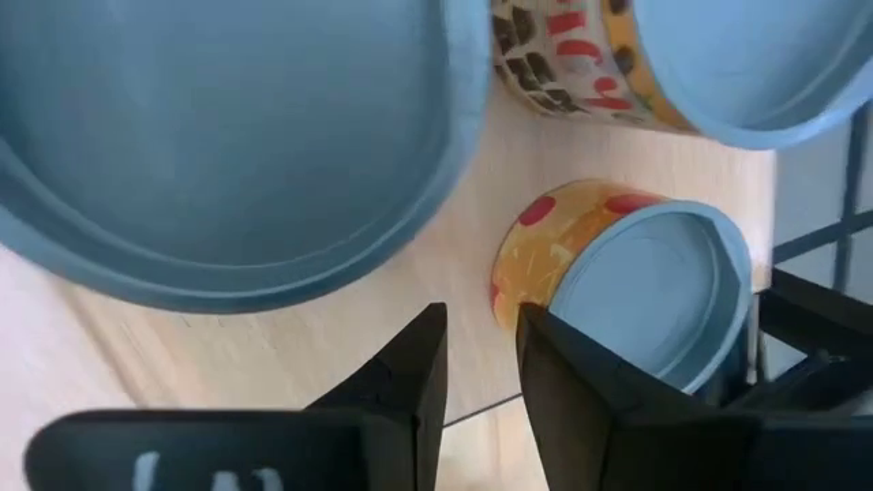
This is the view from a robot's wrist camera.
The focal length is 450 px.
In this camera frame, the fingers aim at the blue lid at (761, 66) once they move up.
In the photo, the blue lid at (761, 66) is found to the right of the gripper.
